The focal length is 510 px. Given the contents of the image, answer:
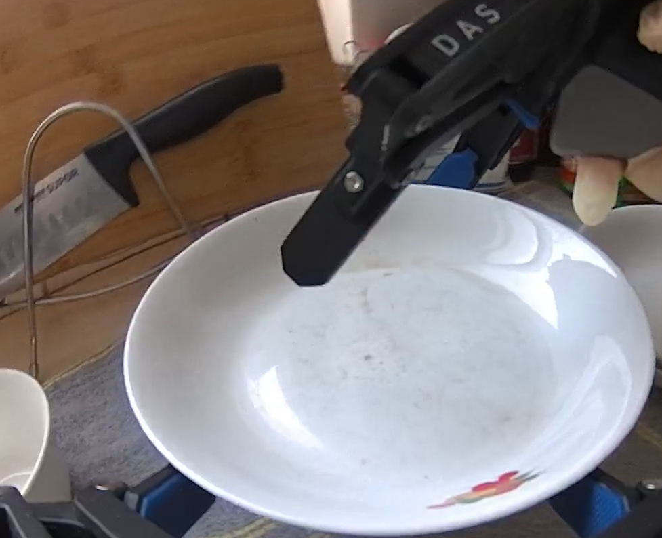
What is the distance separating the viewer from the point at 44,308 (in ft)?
1.203

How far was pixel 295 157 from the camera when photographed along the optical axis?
0.352 meters

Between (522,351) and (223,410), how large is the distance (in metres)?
0.106

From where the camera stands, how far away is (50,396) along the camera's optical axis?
0.897ft

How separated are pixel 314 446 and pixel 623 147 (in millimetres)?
154

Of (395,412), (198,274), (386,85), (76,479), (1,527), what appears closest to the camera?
(1,527)

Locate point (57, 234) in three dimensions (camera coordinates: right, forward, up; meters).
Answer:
(-0.179, 0.297, 0.027)

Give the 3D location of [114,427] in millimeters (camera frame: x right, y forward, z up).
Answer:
(-119, 246, -81)

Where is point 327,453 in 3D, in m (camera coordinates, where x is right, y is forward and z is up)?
(-0.002, 0.151, -0.057)

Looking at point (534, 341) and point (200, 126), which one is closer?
point (534, 341)

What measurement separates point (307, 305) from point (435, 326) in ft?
0.168

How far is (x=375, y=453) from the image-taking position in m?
0.149

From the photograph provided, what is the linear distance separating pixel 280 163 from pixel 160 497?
0.274m

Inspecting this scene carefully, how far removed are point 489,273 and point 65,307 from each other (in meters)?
0.317

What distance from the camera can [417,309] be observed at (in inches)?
7.78

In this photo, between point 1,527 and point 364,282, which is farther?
point 364,282

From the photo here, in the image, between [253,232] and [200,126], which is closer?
[253,232]

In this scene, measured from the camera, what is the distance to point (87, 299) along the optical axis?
364mm

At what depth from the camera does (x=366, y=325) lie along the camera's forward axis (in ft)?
0.634

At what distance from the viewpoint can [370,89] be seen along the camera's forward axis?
12.1 centimetres

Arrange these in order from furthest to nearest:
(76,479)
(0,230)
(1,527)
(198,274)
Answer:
(0,230) → (76,479) → (198,274) → (1,527)

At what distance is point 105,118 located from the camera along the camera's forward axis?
0.987ft

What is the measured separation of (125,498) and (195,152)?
265 millimetres
